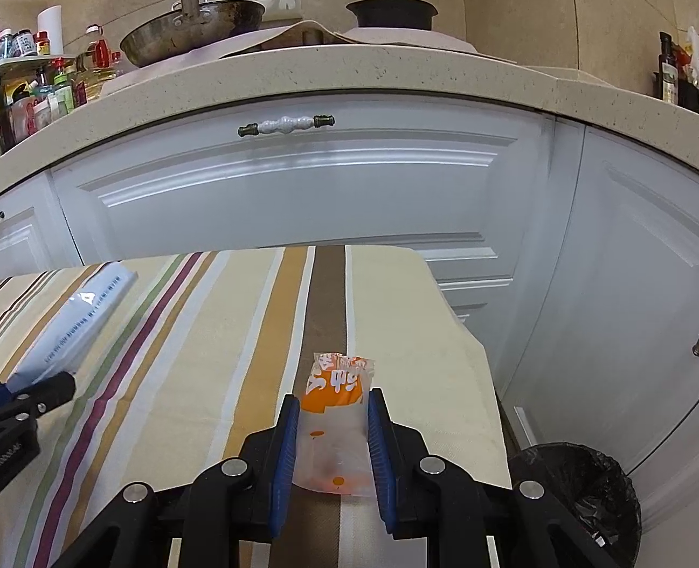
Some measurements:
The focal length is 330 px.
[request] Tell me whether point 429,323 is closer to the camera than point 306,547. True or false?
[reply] False
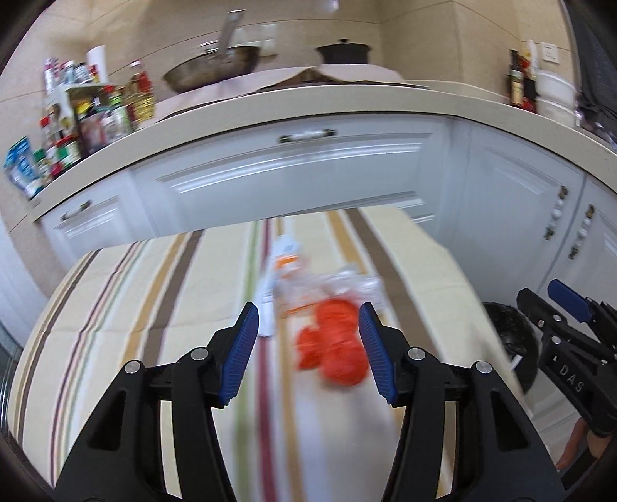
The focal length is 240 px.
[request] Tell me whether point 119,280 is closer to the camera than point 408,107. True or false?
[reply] True
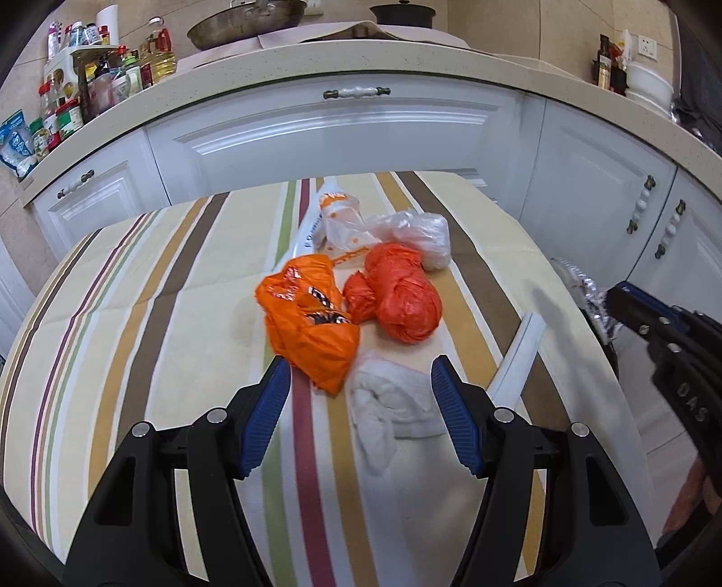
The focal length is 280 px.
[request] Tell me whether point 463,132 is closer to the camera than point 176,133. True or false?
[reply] False
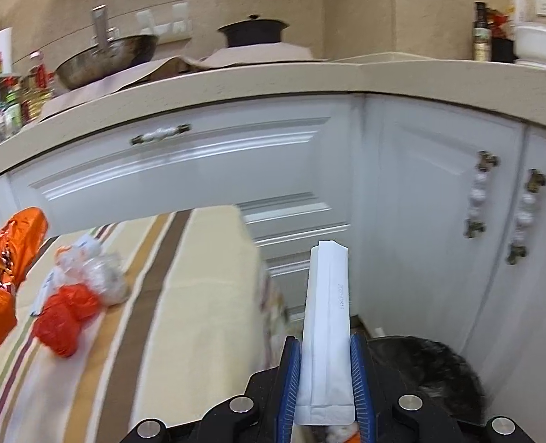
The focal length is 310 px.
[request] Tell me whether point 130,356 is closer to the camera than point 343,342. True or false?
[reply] False
